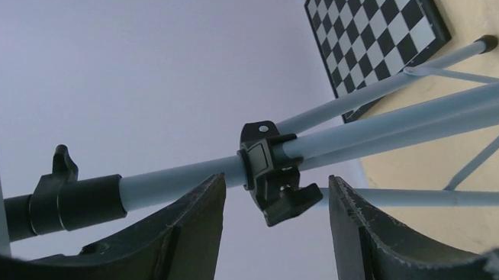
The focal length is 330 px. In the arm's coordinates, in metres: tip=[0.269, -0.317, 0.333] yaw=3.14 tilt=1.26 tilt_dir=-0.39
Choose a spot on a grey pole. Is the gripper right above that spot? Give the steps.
Grey pole: at (337, 138)
Where the gripper would land: right of the image
Offset right in the image ~ -0.027 m
Offset up in the image ~ 0.000 m
Image right, in the arm's axes = (cos(yaw), sin(yaw)) = (cos(3.14), sin(3.14)) = (-1.000, 0.002)
Image up, in the arm's axes = (-sin(yaw), cos(yaw)) = (-0.002, -1.000)
Move = offset right * image right + offset up * image up = -0.027 * (-1.000, 0.002) + 0.000 * (-0.002, -1.000) = (0.027, 0.000) m
Goal = tip + move = (0.269, -0.317) + (0.027, 0.000) = (0.296, -0.317) m
Distance to move = sqrt(0.027**2 + 0.000**2) = 0.027 m
Lined up (within 0.02 m)? 0.027 >= 0.02, so no
